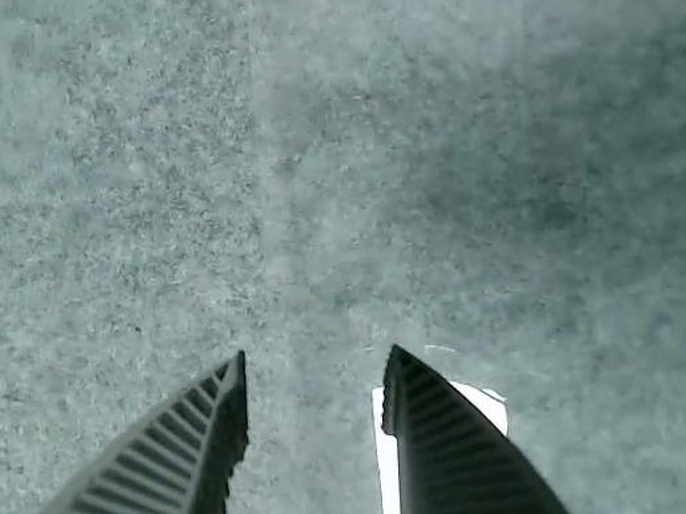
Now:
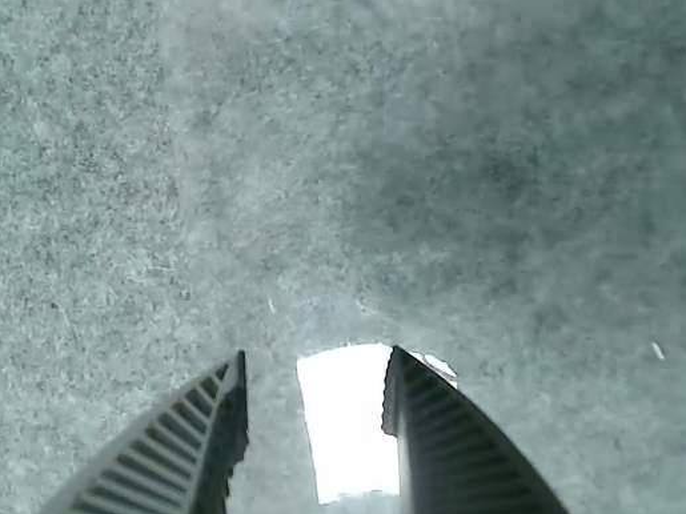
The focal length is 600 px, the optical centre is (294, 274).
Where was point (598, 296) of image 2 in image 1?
[656, 339]
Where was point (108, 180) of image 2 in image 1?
[194, 217]
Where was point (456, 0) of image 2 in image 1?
[524, 65]
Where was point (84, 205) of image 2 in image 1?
[172, 239]
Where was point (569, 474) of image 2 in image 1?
[626, 509]
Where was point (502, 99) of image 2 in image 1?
[566, 154]
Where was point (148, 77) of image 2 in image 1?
[237, 128]
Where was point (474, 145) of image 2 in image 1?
[539, 196]
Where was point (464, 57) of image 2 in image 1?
[530, 116]
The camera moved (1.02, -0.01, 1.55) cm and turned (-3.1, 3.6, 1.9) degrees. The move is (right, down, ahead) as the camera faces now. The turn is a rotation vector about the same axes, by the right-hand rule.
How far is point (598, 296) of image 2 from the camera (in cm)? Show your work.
Same point in image 1: (656, 339)
Lens distortion: small
Without the rotation = (656, 339) rotated by (3.1, -3.6, -1.9) degrees = (606, 294)
Parallax in x = 606 - 598 = 8 px, too small to triangulate
Depth ≈ 14.9 cm
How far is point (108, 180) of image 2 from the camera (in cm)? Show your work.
Same point in image 1: (194, 217)
Lens distortion: small
Without the rotation = (194, 217) rotated by (3.1, -3.6, -1.9) degrees = (152, 187)
Parallax in x = 152 - 108 = 44 px
Pixels from centre = 152 - 294 = -142 px
Depth = (focal length * move right - pixels from centre * move ahead) / parallax = (600 * 1.02 - (-142) * 1.55) / 44 = (612 - (-220.1)) / 44 = 832.1 / 44 = 18.9 cm
